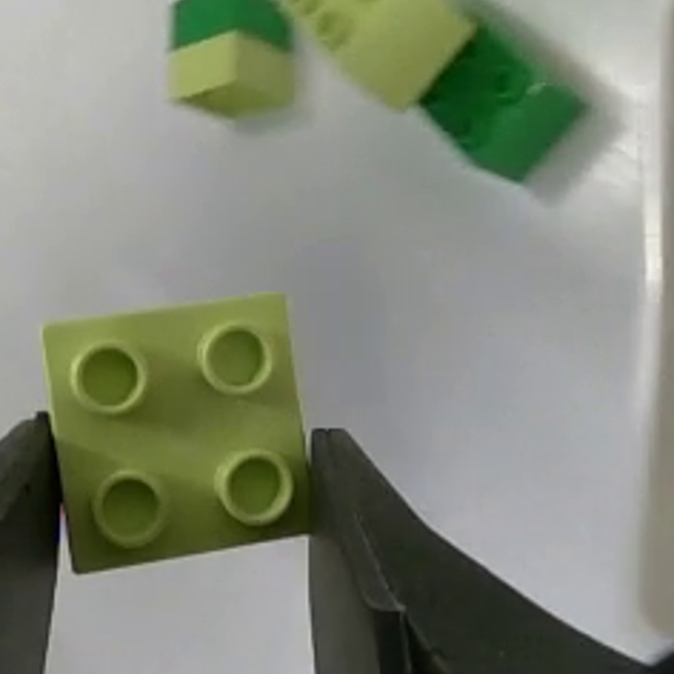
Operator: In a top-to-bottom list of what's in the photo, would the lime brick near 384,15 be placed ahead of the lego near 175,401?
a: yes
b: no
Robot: a
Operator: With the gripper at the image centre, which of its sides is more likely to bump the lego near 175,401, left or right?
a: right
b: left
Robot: b
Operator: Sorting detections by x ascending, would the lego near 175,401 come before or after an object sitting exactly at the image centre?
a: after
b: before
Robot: b
